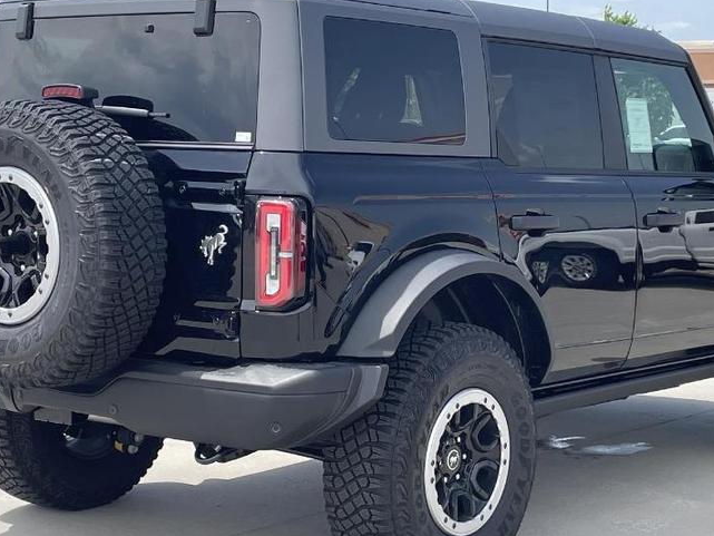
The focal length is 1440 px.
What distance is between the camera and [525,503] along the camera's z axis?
4.92 metres

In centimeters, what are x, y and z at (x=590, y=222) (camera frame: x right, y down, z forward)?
(88, -17, 541)

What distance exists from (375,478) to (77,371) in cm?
97

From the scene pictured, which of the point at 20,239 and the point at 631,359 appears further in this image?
the point at 631,359

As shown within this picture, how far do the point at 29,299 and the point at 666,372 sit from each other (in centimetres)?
281

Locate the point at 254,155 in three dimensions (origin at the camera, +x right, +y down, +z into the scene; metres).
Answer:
(-0.31, -0.34, 4.41)

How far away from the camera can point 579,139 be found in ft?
18.5

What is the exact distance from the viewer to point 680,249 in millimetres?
5907

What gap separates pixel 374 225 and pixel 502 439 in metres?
0.89

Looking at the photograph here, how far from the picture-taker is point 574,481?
20.7ft

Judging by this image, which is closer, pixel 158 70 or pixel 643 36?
pixel 158 70

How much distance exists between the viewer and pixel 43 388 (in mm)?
4643

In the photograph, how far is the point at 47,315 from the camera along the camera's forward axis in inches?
170

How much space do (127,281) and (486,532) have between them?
148cm

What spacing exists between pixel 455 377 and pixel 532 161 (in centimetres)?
112

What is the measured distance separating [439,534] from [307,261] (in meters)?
0.99

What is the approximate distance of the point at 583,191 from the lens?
213 inches

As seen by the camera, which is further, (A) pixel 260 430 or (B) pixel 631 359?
(B) pixel 631 359

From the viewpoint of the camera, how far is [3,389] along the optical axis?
4761 millimetres

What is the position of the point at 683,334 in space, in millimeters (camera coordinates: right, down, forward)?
(1370, 281, 6009)

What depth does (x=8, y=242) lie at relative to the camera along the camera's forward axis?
14.7 feet
